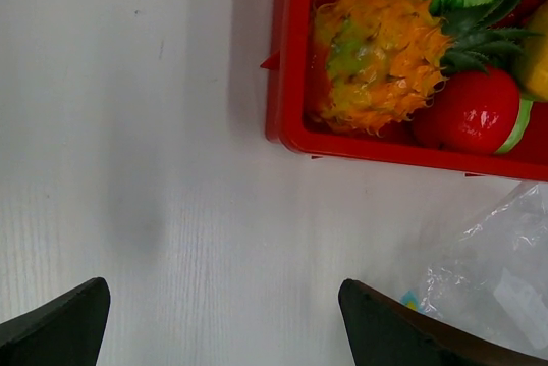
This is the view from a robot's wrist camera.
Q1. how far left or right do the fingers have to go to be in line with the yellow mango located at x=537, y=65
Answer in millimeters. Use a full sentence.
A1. Seen from the wrist camera, the yellow mango located at x=537, y=65 is offset from the fingertips by 238mm to the right.

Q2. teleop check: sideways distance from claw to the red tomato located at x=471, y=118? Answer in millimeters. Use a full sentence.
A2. The sideways correction needed to align the end effector with the red tomato located at x=471, y=118 is 190mm to the right.

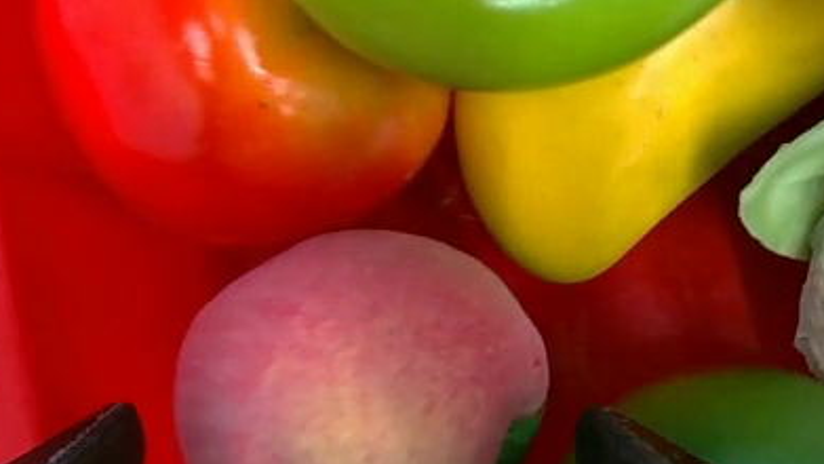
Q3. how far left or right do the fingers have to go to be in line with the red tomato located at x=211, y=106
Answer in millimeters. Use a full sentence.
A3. Seen from the wrist camera, the red tomato located at x=211, y=106 is offset from the fingertips by 26mm to the left.

